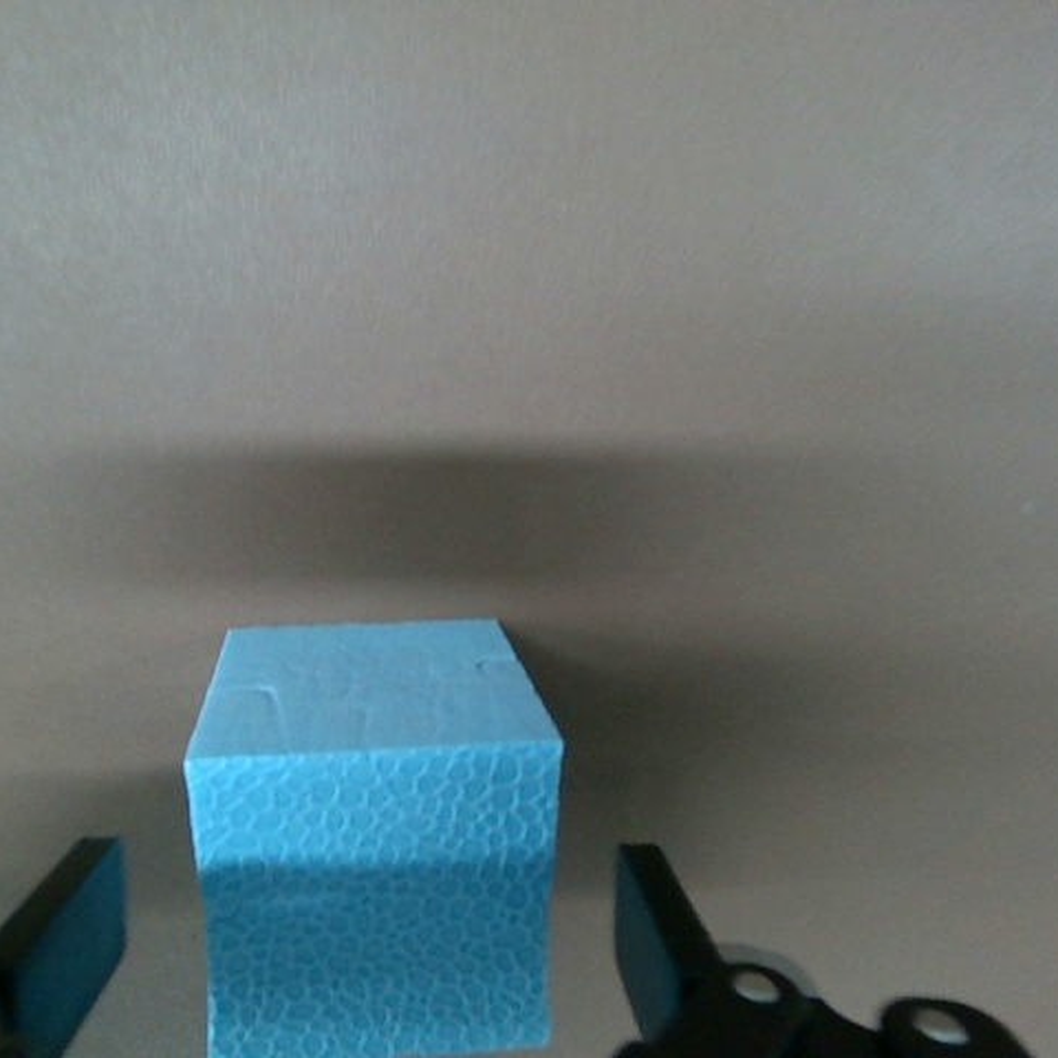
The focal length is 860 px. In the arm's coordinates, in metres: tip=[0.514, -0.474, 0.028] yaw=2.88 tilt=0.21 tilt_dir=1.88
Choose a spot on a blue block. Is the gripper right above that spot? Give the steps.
Blue block: at (371, 765)
Spot straight below the gripper: (372, 861)
Gap right in the picture ~ 0.000 m
Gap up in the picture ~ 0.036 m
Picture right, in the arm's axes = (cos(yaw), sin(yaw)) = (cos(2.88), sin(2.88)) = (-0.966, 0.259)
Picture up, in the arm's axes = (-sin(yaw), cos(yaw)) = (-0.259, -0.966)
Move = gap right * picture right + gap up * picture up = 0.000 * (-0.966, 0.259) + 0.036 * (-0.259, -0.966) = (-0.009, -0.035) m
Goal = tip + move = (0.514, -0.474) + (-0.009, -0.035) = (0.505, -0.509) m
Length of the move = sqrt((-0.009)**2 + (-0.035)**2) = 0.036 m
Lined up (within 0.02 m)? 0.036 >= 0.02, so no
